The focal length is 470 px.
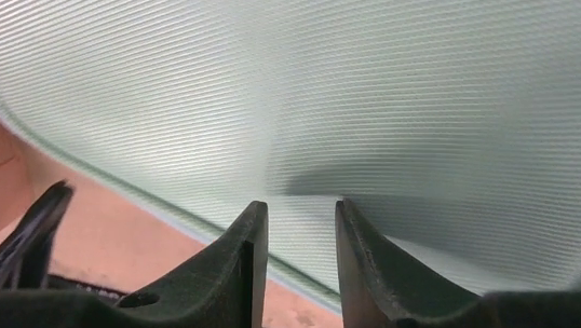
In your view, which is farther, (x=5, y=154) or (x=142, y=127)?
(x=5, y=154)

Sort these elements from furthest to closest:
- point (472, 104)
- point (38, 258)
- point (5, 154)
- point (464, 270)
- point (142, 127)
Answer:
point (5, 154) > point (38, 258) > point (142, 127) > point (464, 270) > point (472, 104)

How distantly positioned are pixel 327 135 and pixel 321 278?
0.208 ft

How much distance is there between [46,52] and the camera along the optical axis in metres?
0.155

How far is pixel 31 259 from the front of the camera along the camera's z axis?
0.702 ft

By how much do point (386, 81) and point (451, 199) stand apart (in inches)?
1.53

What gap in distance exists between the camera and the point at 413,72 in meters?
0.114

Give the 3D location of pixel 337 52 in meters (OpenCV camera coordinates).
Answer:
(0.012, -0.029, 0.119)

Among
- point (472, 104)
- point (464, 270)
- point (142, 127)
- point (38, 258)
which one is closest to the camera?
point (472, 104)

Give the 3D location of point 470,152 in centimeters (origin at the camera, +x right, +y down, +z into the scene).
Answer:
(4.6, -0.3, 11.9)

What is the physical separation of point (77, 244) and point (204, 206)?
330 millimetres

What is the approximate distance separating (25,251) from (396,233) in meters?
0.160

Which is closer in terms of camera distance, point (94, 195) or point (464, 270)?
point (464, 270)

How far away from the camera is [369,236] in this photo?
109 millimetres

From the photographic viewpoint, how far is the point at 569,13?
9.4 cm

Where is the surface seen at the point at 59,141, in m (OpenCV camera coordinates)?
(-0.089, -0.009, 0.183)

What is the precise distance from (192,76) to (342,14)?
2.00 inches

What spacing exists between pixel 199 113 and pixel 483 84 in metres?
0.083

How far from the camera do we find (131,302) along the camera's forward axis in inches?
2.85

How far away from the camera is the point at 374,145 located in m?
0.129

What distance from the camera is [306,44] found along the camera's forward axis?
4.79 inches

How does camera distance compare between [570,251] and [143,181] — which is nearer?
[570,251]

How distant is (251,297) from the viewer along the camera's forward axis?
105mm
